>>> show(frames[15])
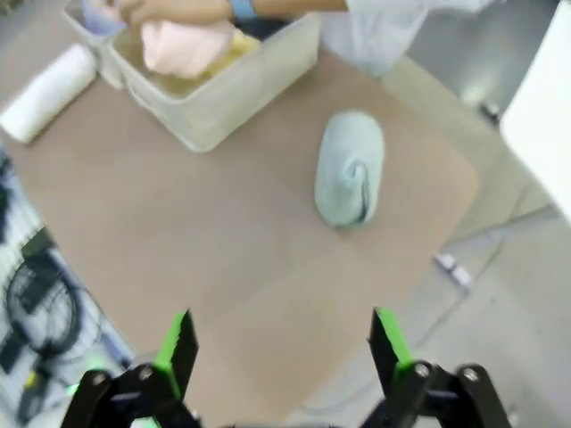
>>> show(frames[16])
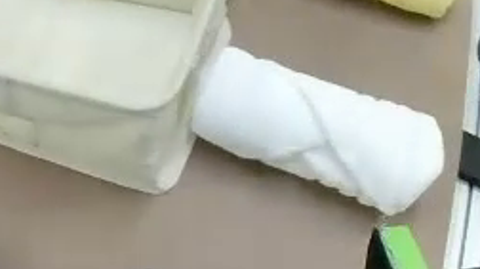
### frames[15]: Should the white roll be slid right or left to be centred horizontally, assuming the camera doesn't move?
right

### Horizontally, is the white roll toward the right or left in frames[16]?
right

